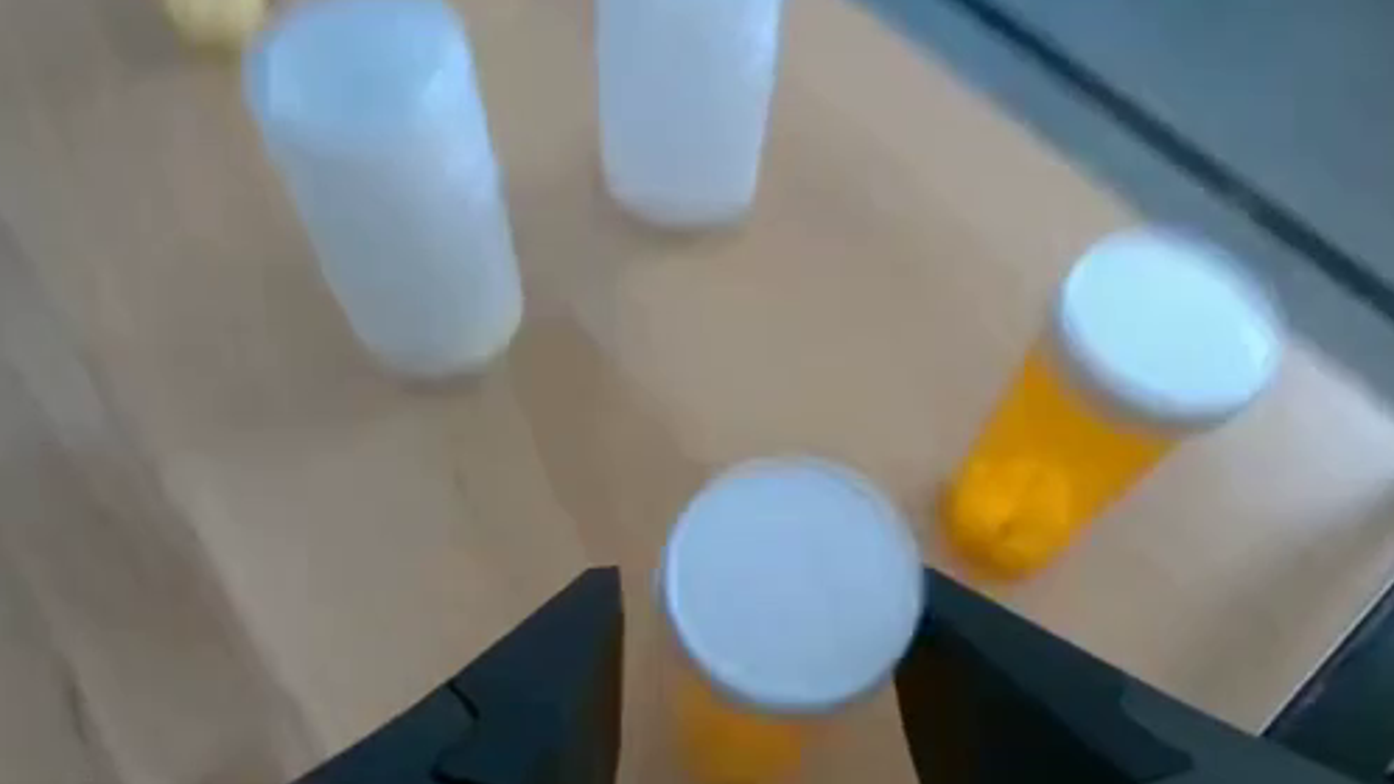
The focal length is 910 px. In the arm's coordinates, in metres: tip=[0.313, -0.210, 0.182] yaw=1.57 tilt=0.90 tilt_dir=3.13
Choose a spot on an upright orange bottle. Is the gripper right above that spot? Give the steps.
Upright orange bottle: pixel (785, 614)
Going straight down, the gripper lands at: (774, 601)
Offset right in the image ≈ -0.001 m
Offset up in the image ≈ -0.009 m
Image right, in the arm's axes = (cos(yaw), sin(yaw)) = (cos(1.57), sin(1.57)) = (0.001, 1.000)
Image up, in the arm's axes = (-sin(yaw), cos(yaw)) = (-1.000, 0.001)
Move = offset right × image right + offset up × image up = -0.001 × (0.001, 1.000) + (-0.009) × (-1.000, 0.001) = (0.009, -0.001) m
Goal = tip + move = (0.313, -0.210) + (0.009, -0.001) = (0.322, -0.211) m
Length of the move = √(0.009² + (-0.001)²) = 0.009 m
Lined up (within 0.02 m)? 0.009 < 0.02, so yes
